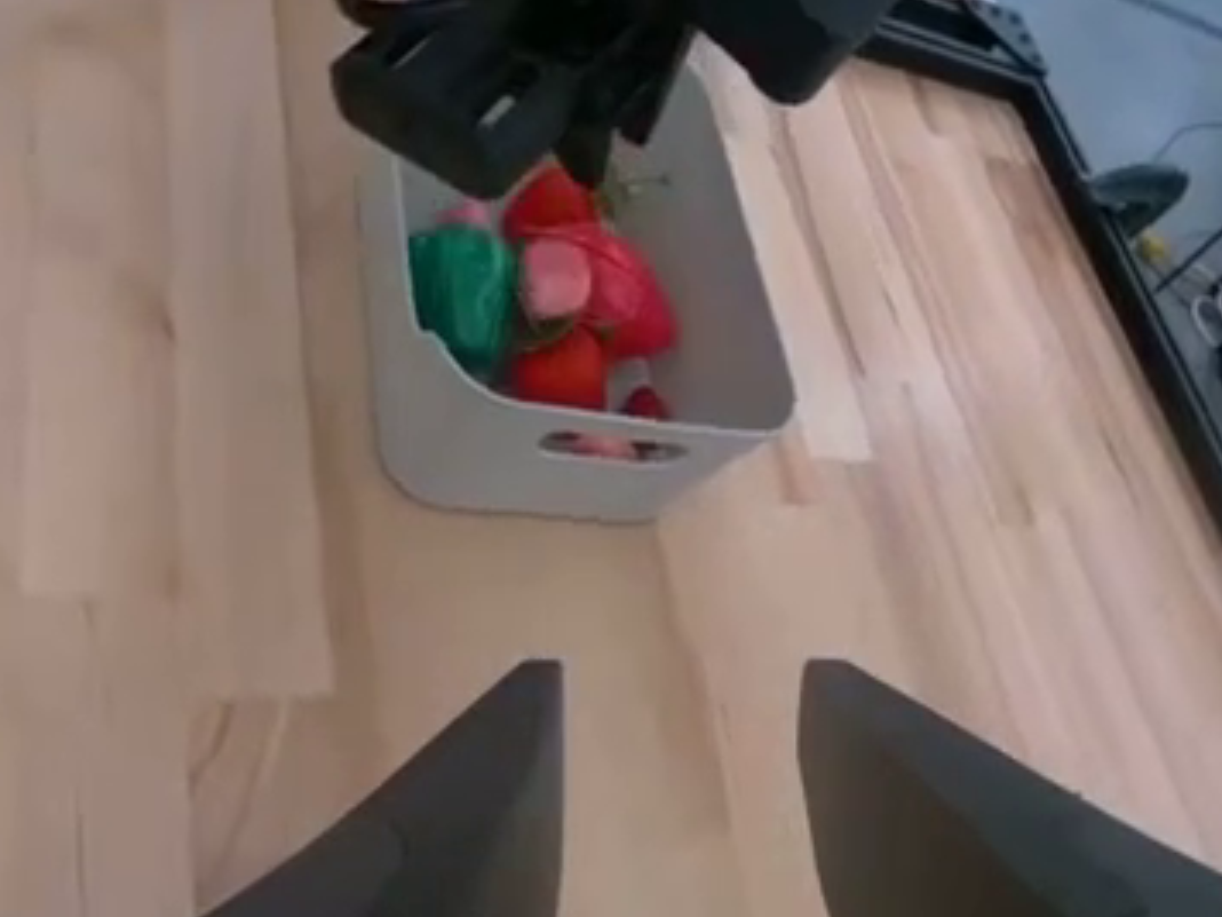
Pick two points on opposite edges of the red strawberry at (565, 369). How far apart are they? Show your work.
Physical size ≈ 3.7 cm
Edge pixels: (509, 369), (605, 369)
Apparent size = 605 - 509 = 96 px
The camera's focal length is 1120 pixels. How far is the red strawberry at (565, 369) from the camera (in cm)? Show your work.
Distance = focal length * physical size / apparent size = 1120 * 3.7 / 96 = 43.2 cm
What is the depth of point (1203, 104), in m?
3.22
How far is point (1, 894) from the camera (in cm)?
29.2
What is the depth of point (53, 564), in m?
0.34
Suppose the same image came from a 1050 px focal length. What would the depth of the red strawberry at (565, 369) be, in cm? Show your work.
Distance = focal length * physical size / apparent size = 1050 * 3.7 / 96 = 40.5 cm
